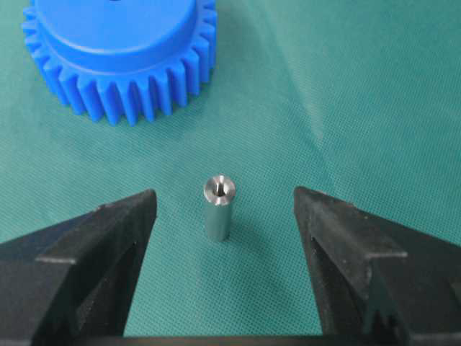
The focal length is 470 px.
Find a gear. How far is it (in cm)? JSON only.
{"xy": [118, 51], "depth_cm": 19.3}
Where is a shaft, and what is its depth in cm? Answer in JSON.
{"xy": [217, 208], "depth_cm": 15.7}
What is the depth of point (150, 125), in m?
0.219
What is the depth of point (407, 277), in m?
0.084
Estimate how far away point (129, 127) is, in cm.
21.8
